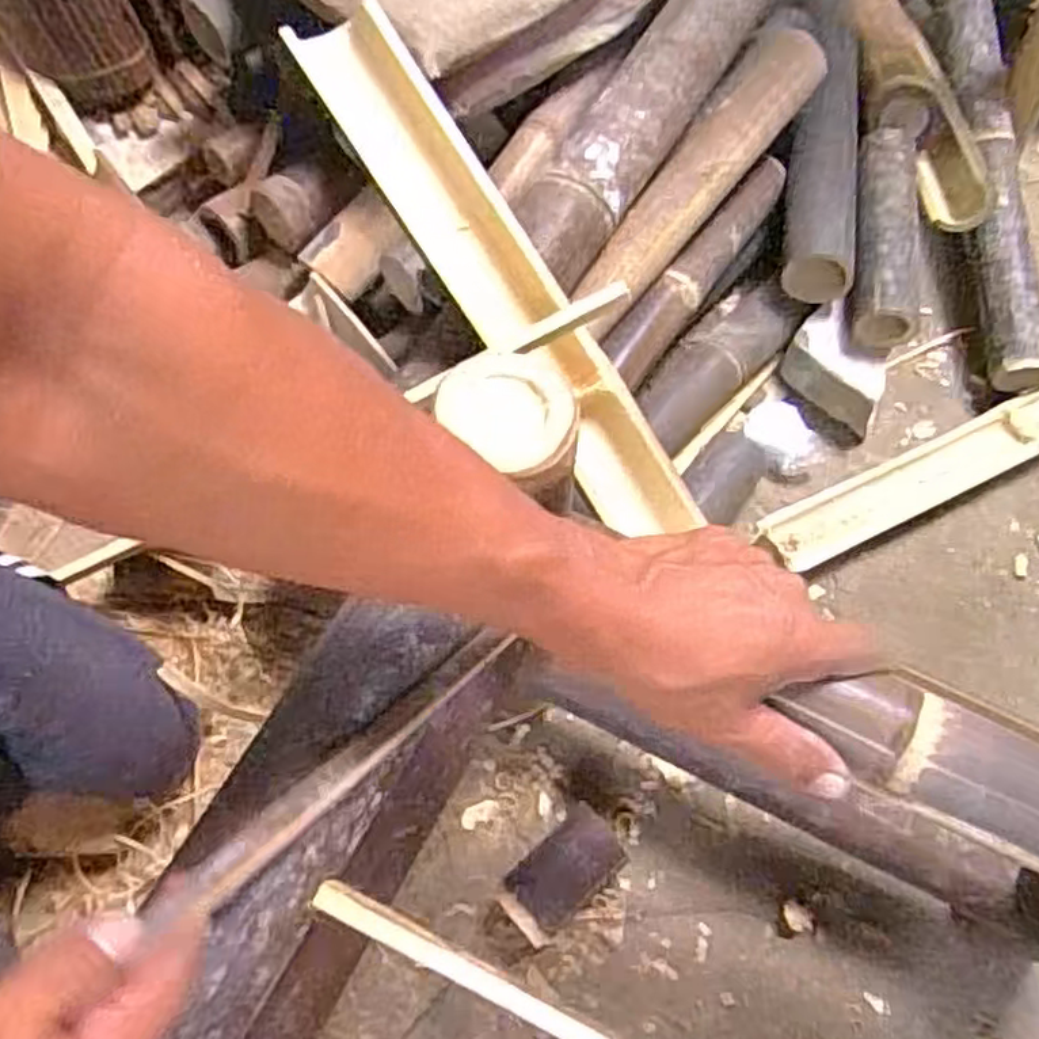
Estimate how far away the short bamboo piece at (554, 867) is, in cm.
72.6
